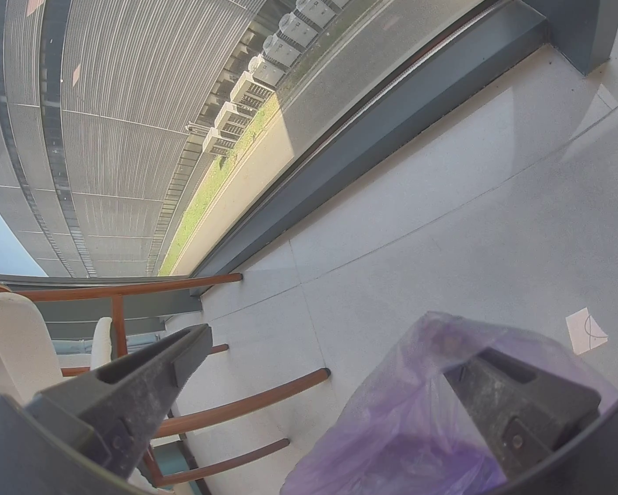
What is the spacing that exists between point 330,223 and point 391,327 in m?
0.213

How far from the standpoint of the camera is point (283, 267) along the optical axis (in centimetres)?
53.3

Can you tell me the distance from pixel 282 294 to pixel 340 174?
314 mm

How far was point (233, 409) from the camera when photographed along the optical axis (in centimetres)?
33.0

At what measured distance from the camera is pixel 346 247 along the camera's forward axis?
0.402 metres

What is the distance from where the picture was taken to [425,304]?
11.90 inches

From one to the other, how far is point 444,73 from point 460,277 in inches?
10.61

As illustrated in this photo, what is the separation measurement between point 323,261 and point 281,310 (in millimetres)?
189

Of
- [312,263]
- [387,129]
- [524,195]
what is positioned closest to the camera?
[524,195]

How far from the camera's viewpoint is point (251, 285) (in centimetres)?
64.7

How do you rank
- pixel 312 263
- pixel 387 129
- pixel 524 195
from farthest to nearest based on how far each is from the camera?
pixel 312 263 > pixel 387 129 > pixel 524 195

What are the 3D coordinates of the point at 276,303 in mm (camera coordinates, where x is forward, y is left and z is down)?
(559, 80, 137)

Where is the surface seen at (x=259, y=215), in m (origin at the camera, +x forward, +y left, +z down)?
(0.519, 0.116, -0.072)

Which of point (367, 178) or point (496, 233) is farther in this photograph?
point (367, 178)

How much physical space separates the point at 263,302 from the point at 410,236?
16.88 inches

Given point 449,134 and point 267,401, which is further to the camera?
point 267,401

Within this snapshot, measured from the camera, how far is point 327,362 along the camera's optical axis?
0.441 meters

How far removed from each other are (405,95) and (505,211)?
201 millimetres

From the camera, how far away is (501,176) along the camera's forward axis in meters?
0.218

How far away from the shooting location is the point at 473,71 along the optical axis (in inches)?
7.58

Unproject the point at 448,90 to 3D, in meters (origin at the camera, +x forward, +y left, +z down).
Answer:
(0.224, -0.185, -0.202)

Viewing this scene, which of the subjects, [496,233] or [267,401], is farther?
[267,401]

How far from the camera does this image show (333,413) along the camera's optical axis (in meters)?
0.435
